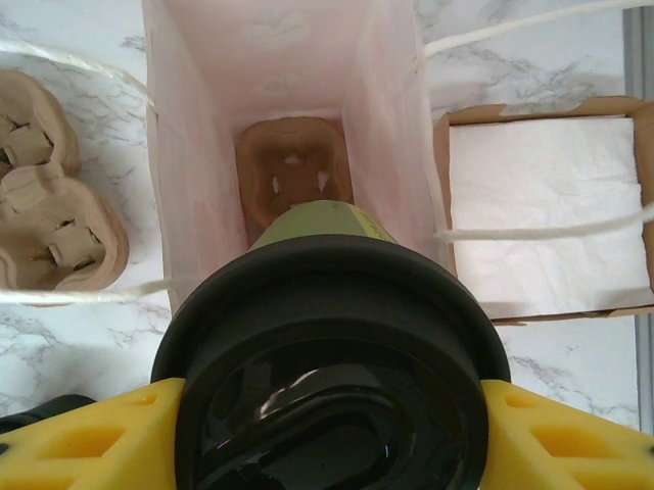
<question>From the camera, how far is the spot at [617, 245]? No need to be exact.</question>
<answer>The camera is 40 cm from the spot at [617, 245].</answer>
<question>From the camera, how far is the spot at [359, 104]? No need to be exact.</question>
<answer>The camera is 30 cm from the spot at [359, 104].</answer>
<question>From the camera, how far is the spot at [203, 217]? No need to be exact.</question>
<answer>The camera is 23 cm from the spot at [203, 217].</answer>
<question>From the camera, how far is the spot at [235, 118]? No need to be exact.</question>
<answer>The camera is 36 cm from the spot at [235, 118].</answer>
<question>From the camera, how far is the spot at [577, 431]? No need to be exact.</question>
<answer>The camera is 7 cm from the spot at [577, 431].</answer>
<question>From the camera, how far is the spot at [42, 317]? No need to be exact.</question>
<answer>The camera is 41 cm from the spot at [42, 317].</answer>
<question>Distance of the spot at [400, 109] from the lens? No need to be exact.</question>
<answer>The camera is 20 cm from the spot at [400, 109].</answer>
